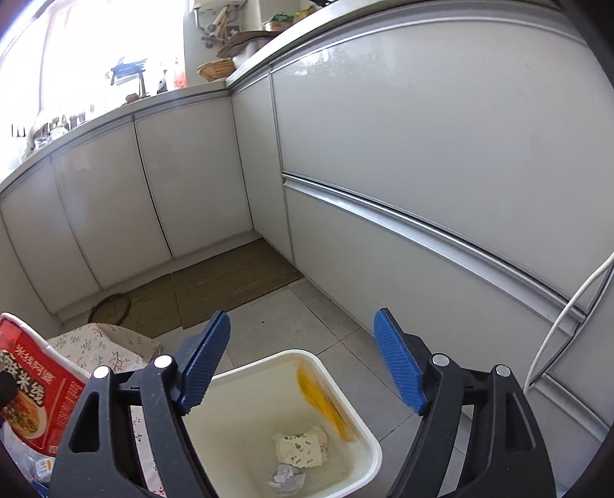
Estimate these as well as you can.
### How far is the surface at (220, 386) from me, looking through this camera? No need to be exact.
0.29 m

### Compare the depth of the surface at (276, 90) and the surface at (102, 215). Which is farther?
The surface at (102, 215)

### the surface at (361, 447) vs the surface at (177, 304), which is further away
The surface at (177, 304)

